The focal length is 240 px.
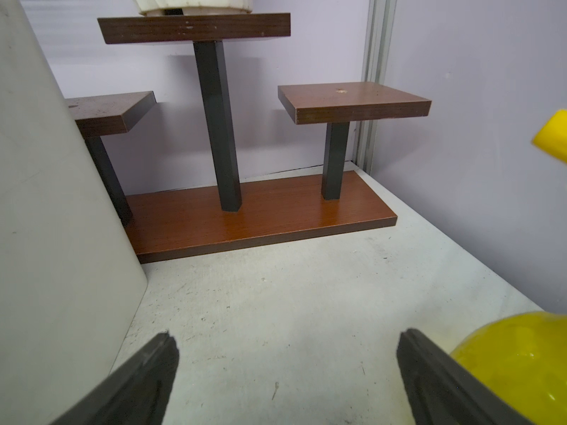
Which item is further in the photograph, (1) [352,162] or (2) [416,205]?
(1) [352,162]

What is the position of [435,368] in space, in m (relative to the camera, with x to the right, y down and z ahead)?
(0.046, 0.044, 0.073)

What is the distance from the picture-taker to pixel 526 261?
264mm

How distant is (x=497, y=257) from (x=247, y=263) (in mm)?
309

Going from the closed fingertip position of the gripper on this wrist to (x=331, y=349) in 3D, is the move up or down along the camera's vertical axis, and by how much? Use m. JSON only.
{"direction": "down", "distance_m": 0.065}

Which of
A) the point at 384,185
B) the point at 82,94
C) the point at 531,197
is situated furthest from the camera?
the point at 384,185

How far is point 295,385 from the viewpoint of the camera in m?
0.19

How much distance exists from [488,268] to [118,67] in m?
0.54

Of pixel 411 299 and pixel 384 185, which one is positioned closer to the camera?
pixel 411 299

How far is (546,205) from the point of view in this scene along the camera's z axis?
24.0 cm

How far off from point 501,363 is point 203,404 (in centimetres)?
19.1

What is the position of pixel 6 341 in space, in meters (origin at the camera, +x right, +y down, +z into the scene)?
(-0.145, 0.063, 0.126)

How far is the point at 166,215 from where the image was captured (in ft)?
1.17

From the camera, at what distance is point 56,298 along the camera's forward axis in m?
0.16

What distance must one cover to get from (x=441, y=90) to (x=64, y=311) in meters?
0.46

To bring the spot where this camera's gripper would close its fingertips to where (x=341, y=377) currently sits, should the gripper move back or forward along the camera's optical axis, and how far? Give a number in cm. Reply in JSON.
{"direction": "forward", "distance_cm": 10.0}

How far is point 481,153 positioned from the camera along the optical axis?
0.951 ft

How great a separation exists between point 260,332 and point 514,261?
0.30m

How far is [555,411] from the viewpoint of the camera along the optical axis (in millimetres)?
96

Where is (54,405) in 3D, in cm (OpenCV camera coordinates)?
(-14.3, 11.2, 15.1)

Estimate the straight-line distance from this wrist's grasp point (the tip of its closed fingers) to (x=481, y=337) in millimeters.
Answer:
117

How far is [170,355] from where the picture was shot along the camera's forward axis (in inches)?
3.66

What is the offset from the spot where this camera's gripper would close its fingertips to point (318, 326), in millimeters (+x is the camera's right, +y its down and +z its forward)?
(32, 53, 135)

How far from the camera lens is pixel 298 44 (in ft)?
1.25

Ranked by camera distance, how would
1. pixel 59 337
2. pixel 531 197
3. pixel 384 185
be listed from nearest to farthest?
pixel 59 337, pixel 531 197, pixel 384 185

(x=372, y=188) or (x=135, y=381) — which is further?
(x=372, y=188)

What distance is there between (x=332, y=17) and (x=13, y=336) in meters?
0.49
